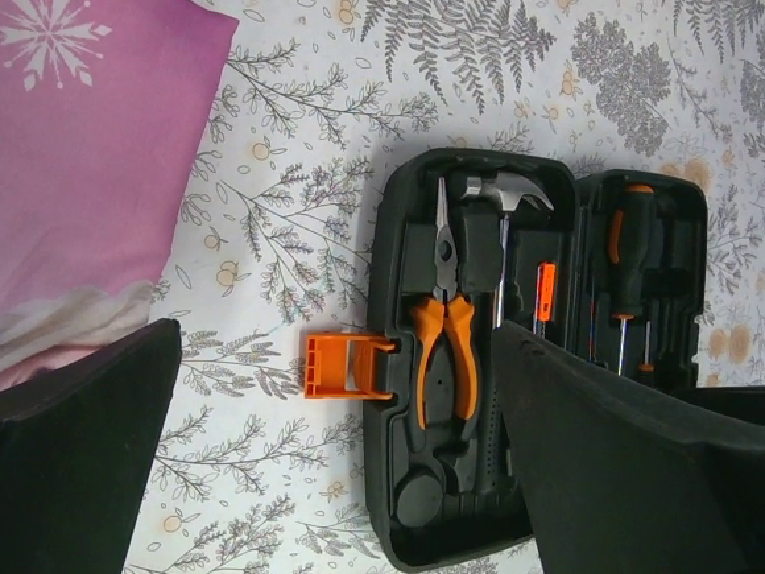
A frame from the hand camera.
Projected onto the approach axis, the distance from the fingertips to the stowed screwdriver at pixel column 628, row 240 comes to 16.7 cm.
Measured along the approach axis, the fingertips are short of the hammer by 16.2 cm.
The estimated depth of the tool case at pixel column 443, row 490 from the camera is 32.9 cm.
The side of the gripper that the stowed screwdriver at pixel column 628, row 240 is on is the right.
